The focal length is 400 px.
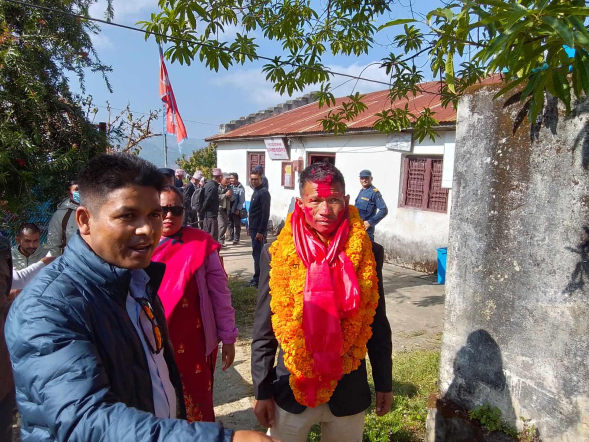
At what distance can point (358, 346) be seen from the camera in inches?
76.7

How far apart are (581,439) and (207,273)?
7.14 feet

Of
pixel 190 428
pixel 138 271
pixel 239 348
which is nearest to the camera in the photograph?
pixel 190 428

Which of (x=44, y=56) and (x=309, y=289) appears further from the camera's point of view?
(x=44, y=56)

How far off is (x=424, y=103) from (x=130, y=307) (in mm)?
9760

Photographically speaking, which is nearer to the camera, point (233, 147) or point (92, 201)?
point (92, 201)

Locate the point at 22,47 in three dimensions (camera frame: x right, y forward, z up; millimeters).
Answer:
(-2341, 3445, 1496)

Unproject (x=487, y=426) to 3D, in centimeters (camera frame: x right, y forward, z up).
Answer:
(111, 231, -119)

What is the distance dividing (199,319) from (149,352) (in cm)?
113

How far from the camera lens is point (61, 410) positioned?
0.87m

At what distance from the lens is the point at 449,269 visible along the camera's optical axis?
2.51m

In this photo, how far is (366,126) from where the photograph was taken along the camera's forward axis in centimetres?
927

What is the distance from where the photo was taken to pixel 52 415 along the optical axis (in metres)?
0.87

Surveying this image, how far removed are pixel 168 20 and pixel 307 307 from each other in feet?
8.37

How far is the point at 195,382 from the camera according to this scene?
2.41 metres

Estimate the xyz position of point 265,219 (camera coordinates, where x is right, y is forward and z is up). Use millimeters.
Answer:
(-480, 6613, 27)

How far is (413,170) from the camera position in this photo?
8555 mm

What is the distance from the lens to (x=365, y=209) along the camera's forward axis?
6805 millimetres

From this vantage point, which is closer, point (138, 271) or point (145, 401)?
point (145, 401)

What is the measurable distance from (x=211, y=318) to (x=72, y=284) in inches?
56.5

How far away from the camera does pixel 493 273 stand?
2279mm

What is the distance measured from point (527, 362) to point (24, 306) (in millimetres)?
2320

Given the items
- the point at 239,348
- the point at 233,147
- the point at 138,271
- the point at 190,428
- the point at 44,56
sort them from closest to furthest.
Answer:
the point at 190,428 < the point at 138,271 < the point at 44,56 < the point at 239,348 < the point at 233,147
